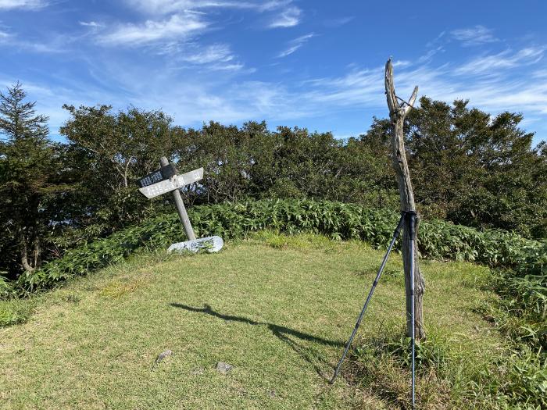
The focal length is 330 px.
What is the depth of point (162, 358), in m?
3.196
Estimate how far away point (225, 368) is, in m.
2.997
